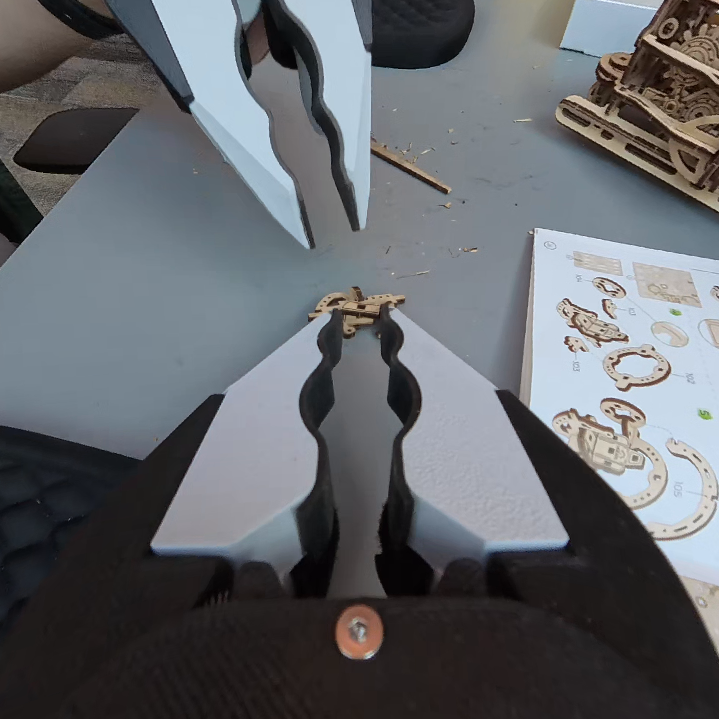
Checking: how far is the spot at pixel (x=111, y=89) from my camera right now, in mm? Maybe 1578 mm.
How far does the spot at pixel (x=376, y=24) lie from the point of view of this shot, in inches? Its depth is about 11.9 in.
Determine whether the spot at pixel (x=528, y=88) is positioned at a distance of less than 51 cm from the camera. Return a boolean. True
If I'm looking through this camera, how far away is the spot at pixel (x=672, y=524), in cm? It's 14.3 cm away.
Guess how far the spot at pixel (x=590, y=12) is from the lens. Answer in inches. Somewhere near 11.2 in.
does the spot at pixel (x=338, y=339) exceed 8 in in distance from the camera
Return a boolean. False
